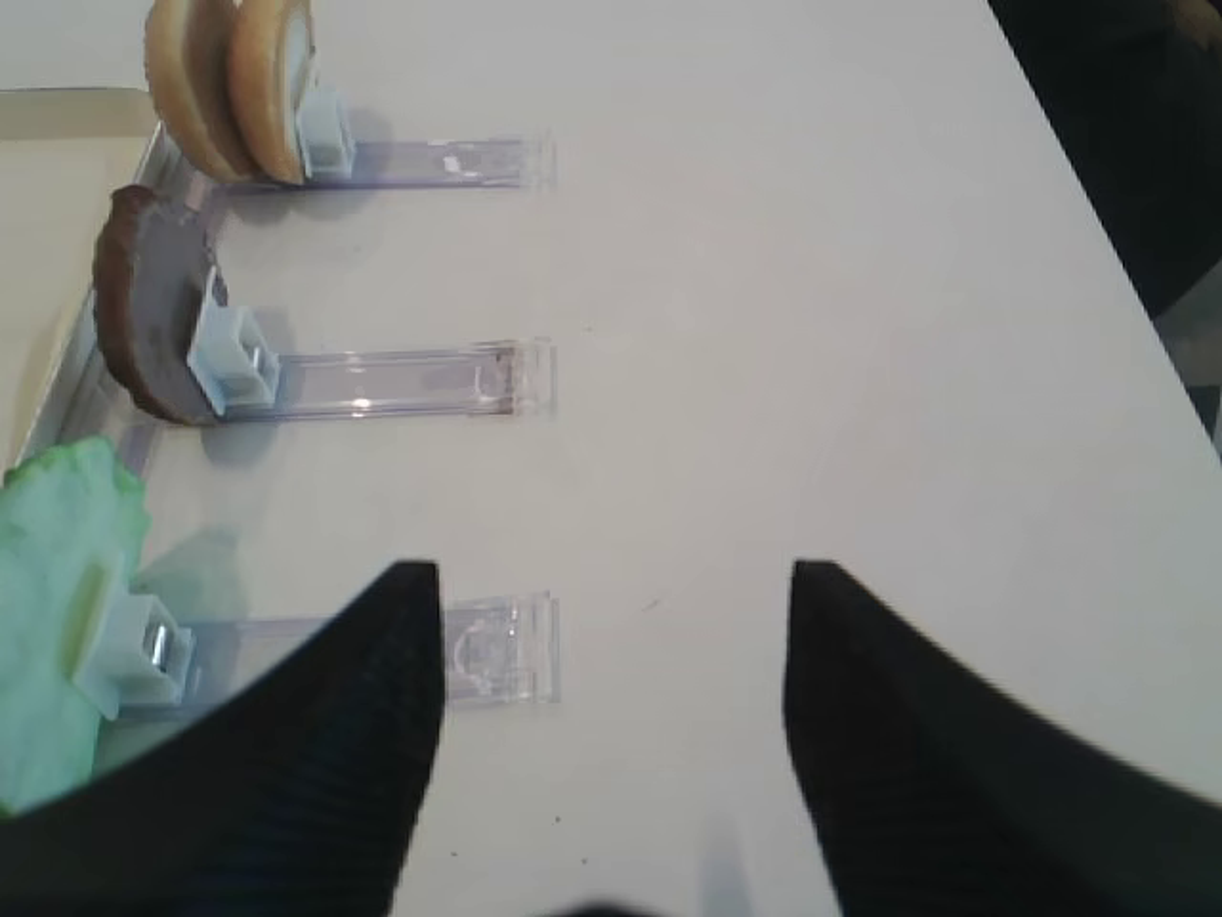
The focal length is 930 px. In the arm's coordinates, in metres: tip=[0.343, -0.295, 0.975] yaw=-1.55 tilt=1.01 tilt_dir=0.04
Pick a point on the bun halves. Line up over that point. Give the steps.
Bun halves: at (235, 83)
Where the gripper would land: (622, 906)
Error right in the picture ≈ -0.170 m
Error up in the picture ≈ 0.318 m
Picture right, in the arm's axes = (cos(yaw), sin(yaw)) = (cos(-1.55), sin(-1.55)) = (0.021, -1.000)
Picture up, in the arm's axes = (-sin(yaw), cos(yaw)) = (1.000, 0.021)
Move = error right * picture right + error up * picture up = -0.170 * (0.021, -1.000) + 0.318 * (1.000, 0.021) = (0.314, 0.177) m
Target = tip + move = (0.343, -0.295) + (0.314, 0.177) = (0.657, -0.118) m
Distance to move = sqrt(0.314^2 + 0.177^2) = 0.360 m
Lined up to begin with (within 0.02 m)? 0.360 >= 0.02, so no
